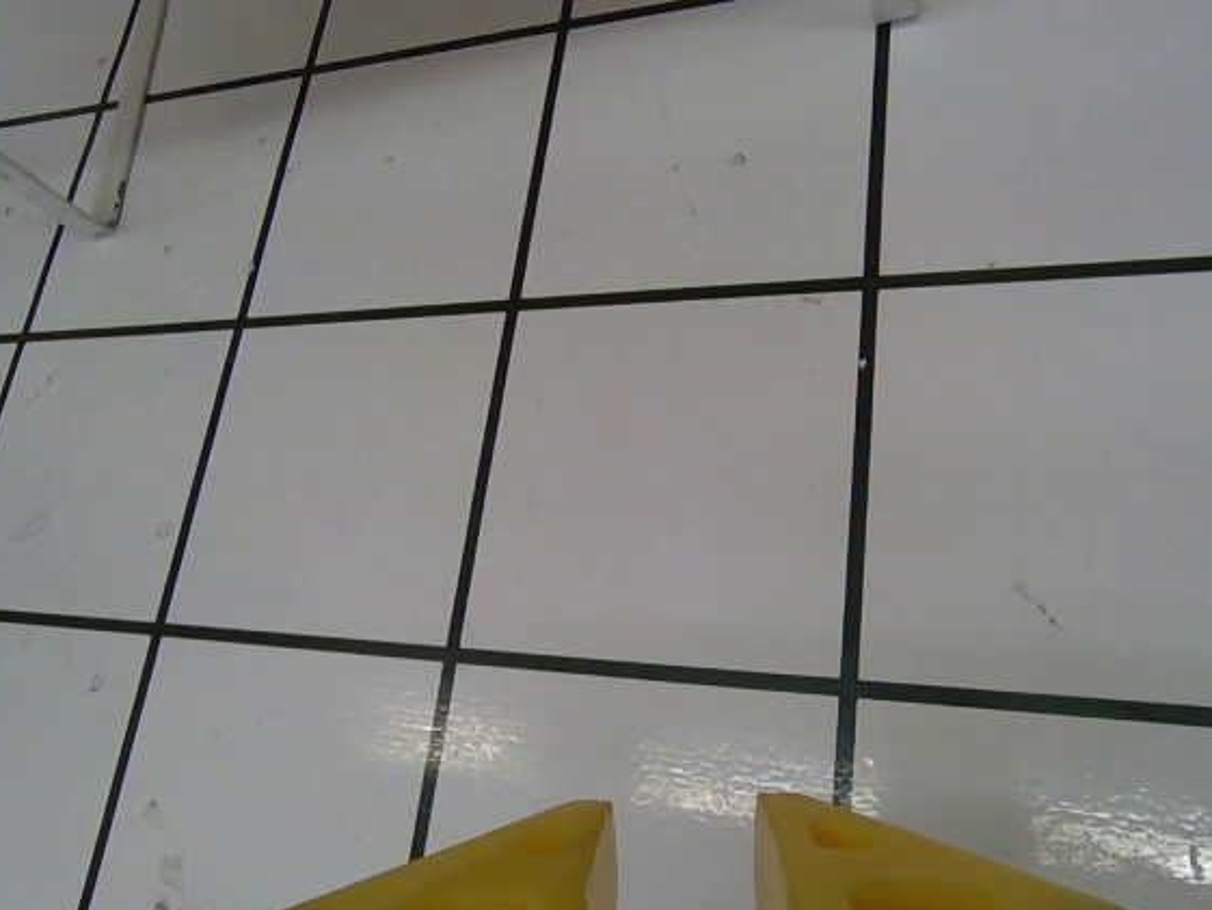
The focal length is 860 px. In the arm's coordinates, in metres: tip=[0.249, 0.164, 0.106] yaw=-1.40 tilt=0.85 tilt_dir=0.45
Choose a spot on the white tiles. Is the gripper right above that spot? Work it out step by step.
White tiles: pixel (666, 433)
Spot straight below the gripper: (820, 837)
Error right in the picture ≈ -0.031 m
Error up in the picture ≈ 0.098 m
Picture right, in the arm's axes = (cos(yaw), sin(yaw)) = (cos(-1.40), sin(-1.40)) = (0.170, -0.985)
Picture up, in the arm's axes = (-sin(yaw), cos(yaw)) = (0.985, 0.170)
Move = error right × picture right + error up × picture up = -0.031 × (0.170, -0.985) + 0.098 × (0.985, 0.170) = (0.091, 0.047) m
Target = tip + move = (0.249, 0.164) + (0.091, 0.047) = (0.340, 0.211) m
Distance to move = √(0.091² + 0.047²) = 0.102 m
Lined up (within 0.02 m)? 0.102 ≥ 0.02, so no
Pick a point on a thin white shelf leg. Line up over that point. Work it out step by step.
Thin white shelf leg: pixel (122, 119)
Spot straight below the gripper: (820, 837)
Error right in the picture ≈ -0.245 m
Error up in the picture ≈ 0.260 m
Picture right, in the arm's axes = (cos(yaw), sin(yaw)) = (cos(-1.40), sin(-1.40)) = (0.170, -0.985)
Picture up, in the arm's axes = (-sin(yaw), cos(yaw)) = (0.985, 0.170)
Move = error right × picture right + error up × picture up = -0.245 × (0.170, -0.985) + 0.260 × (0.985, 0.170) = (0.214, 0.286) m
Target = tip + move = (0.249, 0.164) + (0.214, 0.286) = (0.463, 0.450) m
Distance to move = √(0.214² + 0.286²) = 0.357 m
Already lined up (within 0.02 m)? 0.357 ≥ 0.02, so no
